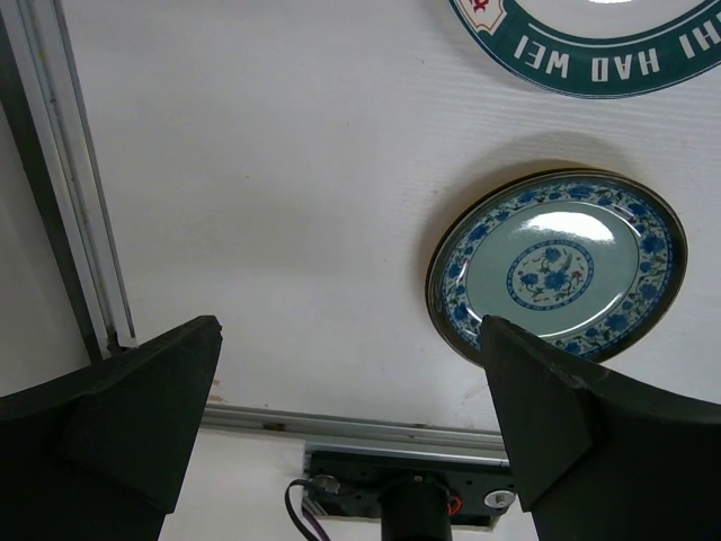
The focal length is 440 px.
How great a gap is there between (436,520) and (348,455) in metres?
0.092

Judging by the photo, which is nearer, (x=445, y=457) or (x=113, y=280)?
(x=113, y=280)

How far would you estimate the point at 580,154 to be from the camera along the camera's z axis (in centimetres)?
24.3

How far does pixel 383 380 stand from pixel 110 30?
27.8cm

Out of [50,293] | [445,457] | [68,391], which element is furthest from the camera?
[445,457]

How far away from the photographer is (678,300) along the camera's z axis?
0.971 feet

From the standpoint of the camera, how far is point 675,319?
305 millimetres

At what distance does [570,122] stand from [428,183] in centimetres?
8.1

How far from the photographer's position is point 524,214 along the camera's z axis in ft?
0.831

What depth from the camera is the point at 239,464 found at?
0.405 metres

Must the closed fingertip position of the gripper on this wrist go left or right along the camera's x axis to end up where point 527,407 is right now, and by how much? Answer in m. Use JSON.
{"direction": "right", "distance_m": 0.046}

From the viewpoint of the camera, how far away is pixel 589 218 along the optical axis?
253 millimetres

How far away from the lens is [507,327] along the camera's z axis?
12.6cm

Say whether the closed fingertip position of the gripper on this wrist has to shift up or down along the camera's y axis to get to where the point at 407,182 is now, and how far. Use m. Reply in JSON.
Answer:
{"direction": "up", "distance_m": 0.071}

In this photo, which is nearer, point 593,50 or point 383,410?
point 593,50

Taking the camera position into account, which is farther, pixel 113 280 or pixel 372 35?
pixel 113 280

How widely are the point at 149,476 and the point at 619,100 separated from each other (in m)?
0.261

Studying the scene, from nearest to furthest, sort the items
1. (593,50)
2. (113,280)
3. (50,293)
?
(593,50) → (113,280) → (50,293)

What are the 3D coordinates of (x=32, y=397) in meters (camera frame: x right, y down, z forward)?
(-0.062, 0.023, 0.082)

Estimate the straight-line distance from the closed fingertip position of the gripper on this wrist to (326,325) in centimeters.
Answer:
16.9

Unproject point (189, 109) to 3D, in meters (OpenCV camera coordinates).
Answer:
(-0.094, -0.090, 0.236)

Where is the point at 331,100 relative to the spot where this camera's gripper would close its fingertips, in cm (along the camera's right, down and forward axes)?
(-1.1, -10.9, 8.2)

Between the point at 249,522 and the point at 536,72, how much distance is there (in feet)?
1.576

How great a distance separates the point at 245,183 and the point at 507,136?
151mm

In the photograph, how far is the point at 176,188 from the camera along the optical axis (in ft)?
0.857

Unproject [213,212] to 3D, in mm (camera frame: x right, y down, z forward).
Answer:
(-92, -39, 269)

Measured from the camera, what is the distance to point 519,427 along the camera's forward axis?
0.114m
